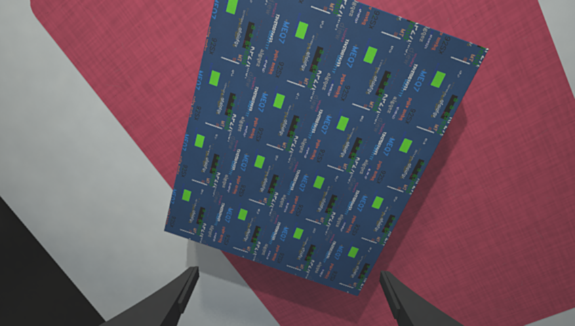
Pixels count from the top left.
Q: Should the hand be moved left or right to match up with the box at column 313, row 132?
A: right
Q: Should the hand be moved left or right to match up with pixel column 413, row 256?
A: right
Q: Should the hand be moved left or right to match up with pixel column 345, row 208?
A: right
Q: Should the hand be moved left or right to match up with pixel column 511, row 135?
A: right
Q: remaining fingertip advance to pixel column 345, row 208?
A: 3.5 inches
